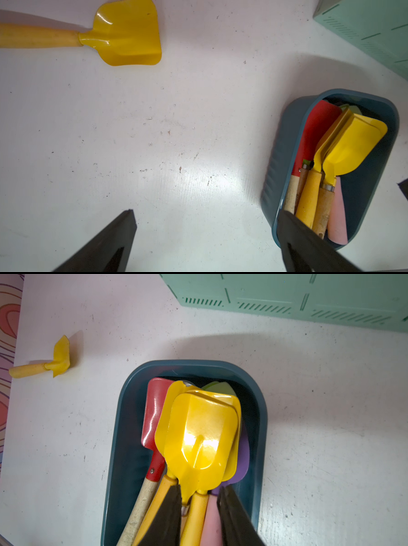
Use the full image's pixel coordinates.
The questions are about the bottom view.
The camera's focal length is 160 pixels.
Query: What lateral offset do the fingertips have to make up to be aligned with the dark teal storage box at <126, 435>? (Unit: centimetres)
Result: Left: 10.1 cm.
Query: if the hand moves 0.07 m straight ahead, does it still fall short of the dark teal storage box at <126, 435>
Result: Yep.
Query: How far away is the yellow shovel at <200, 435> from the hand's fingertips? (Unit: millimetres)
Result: 65 mm.
